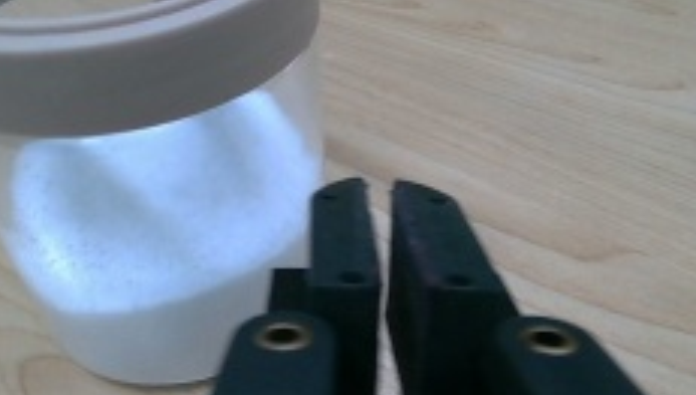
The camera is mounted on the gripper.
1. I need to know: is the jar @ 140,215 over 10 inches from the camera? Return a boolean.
False
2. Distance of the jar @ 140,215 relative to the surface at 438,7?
8.4 inches
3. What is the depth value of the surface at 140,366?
5.8 inches
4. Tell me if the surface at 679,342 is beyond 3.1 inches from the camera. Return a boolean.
True
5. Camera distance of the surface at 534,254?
7.4 inches
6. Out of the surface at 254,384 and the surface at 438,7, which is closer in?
The surface at 254,384
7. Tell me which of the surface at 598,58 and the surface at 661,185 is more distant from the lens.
The surface at 598,58
